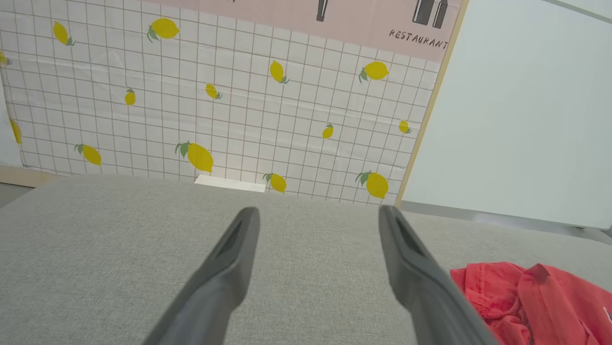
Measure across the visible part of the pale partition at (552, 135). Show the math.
Physical size ≈ 76.1 cm
Opposite edges: (525, 217), (593, 18)
Size in pixels = √((593 − 525)² + (217 − 18)²) = 210 px
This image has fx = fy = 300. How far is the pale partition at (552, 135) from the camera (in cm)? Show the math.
Depth = focal length × physical size ÷ size in pixels = 300 × 76.1 ÷ 210 = 108.7 cm
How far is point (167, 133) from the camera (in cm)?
92.3
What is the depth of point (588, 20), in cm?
94.8
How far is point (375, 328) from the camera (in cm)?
27.2
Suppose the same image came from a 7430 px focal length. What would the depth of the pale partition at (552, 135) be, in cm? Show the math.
Depth = focal length × physical size ÷ size in pixels = 7430 × 76.1 ÷ 210 = 2692.5 cm
